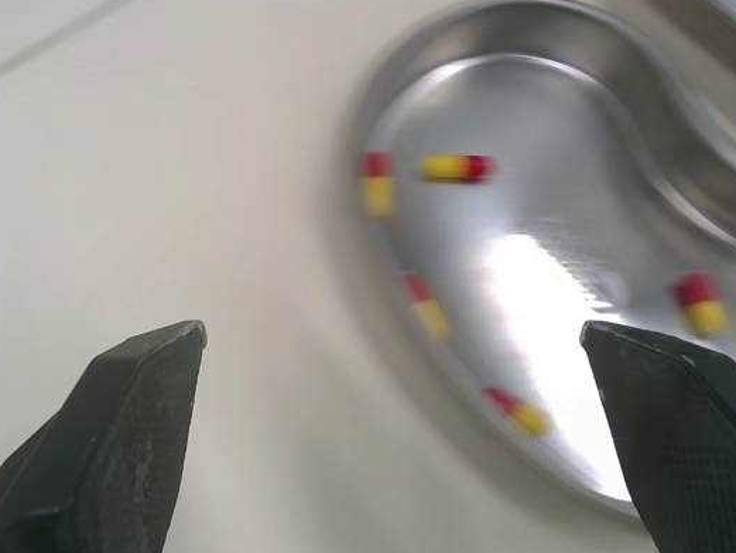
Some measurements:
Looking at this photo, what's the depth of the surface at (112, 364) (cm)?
7.3 cm

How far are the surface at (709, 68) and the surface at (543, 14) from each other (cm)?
6.7 cm

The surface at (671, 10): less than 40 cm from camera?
Yes

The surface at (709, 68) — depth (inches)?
8.3 in

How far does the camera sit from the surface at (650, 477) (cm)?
8.0 cm

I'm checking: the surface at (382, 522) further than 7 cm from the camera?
Yes

